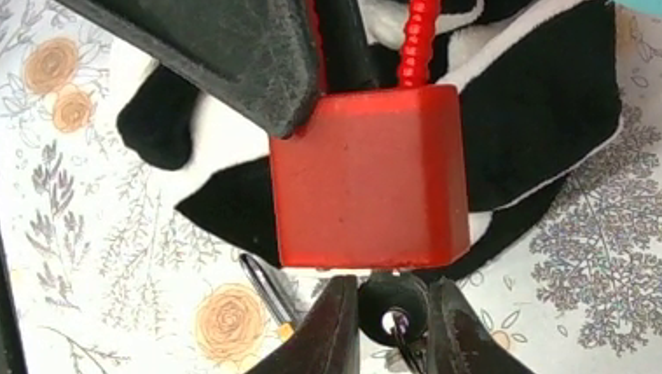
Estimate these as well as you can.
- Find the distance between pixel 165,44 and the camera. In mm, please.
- approximately 138 mm
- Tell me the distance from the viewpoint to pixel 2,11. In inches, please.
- approximately 20 in
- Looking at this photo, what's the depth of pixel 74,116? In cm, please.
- approximately 46 cm
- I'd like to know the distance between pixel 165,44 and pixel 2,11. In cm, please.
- approximately 43 cm
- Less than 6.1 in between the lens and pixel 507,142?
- no
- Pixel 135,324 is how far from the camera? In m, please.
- approximately 0.40 m
